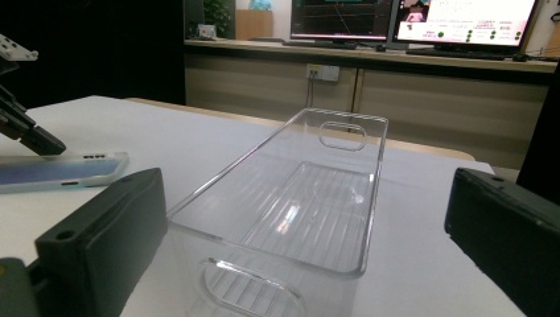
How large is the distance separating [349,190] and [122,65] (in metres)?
1.535

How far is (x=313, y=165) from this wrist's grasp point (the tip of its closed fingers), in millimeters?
260

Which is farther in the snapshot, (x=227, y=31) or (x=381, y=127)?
(x=227, y=31)

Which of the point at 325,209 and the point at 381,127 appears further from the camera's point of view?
the point at 381,127

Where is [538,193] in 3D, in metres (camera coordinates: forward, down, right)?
(1.081, 0.135, 0.982)

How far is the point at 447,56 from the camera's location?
141.0 cm

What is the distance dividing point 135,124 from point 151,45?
1.073 m

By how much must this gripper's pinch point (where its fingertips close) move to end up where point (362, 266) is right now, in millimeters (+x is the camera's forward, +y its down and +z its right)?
(1, 36, 24)

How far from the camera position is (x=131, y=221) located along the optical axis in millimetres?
69

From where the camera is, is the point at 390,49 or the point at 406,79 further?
the point at 390,49

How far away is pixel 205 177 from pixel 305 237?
148mm

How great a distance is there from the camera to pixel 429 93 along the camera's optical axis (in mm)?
1396

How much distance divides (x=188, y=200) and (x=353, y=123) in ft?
0.772

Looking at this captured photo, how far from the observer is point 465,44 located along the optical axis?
1489 mm

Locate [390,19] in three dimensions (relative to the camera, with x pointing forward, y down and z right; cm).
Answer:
(160.6, -78.2, 62.4)

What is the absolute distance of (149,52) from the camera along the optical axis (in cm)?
139.6

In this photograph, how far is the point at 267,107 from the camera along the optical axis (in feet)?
5.494

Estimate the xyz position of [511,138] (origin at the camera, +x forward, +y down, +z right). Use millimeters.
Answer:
(1362, -95, 1111)

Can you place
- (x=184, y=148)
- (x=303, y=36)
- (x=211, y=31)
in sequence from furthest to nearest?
(x=211, y=31) > (x=303, y=36) > (x=184, y=148)

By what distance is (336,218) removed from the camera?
27.1cm

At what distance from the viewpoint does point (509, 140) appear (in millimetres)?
1369

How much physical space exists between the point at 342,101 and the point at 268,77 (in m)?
0.428

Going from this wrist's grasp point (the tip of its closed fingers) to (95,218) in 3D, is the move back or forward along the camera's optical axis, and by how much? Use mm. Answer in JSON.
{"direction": "back", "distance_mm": 53}

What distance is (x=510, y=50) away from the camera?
4.687 feet

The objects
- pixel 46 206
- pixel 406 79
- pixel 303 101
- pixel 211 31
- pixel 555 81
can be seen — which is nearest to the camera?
pixel 46 206

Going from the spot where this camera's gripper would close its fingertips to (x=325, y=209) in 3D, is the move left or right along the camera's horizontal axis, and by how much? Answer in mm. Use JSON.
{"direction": "right", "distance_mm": 37}

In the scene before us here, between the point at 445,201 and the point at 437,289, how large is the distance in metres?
0.134
